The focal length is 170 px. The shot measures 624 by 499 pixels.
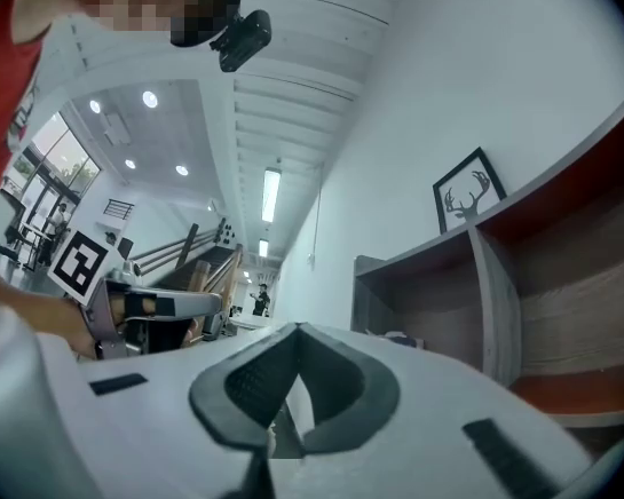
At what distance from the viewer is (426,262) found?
0.999ft

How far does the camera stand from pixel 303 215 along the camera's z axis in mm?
2569

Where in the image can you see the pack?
(400, 340)

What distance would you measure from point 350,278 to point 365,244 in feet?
0.575

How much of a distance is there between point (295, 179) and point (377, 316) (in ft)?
7.362

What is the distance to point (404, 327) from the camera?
0.403m

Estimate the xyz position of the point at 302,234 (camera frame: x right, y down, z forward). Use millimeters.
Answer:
(-125, -213, 2364)

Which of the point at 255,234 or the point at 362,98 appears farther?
the point at 255,234

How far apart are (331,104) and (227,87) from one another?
967 millimetres

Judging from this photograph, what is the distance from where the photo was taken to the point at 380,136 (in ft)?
2.375

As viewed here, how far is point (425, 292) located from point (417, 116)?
58.8 cm

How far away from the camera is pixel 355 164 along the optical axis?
99.0cm

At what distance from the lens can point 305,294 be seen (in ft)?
5.102

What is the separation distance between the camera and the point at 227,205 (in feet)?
8.806

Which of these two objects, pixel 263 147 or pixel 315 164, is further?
pixel 315 164

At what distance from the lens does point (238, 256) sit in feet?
13.545

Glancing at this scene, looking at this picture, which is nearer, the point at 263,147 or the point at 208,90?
the point at 208,90

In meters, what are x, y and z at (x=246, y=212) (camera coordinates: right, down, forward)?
(-1.299, -0.740, 3.246)
